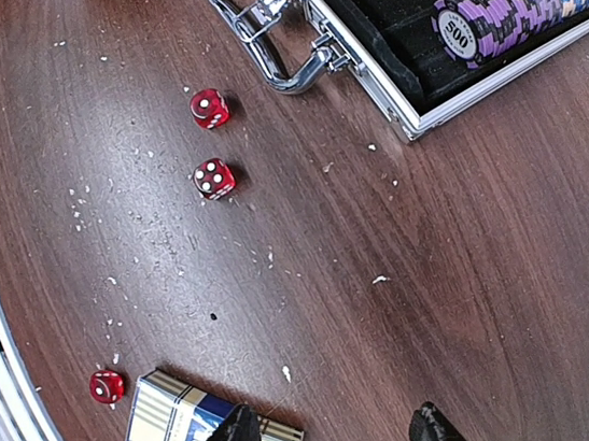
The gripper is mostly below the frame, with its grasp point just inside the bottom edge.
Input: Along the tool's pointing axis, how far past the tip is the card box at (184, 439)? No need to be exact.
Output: ~4 cm.
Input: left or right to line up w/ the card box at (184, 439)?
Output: Left.
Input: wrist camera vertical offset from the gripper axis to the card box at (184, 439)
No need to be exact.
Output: Down: 8 cm.
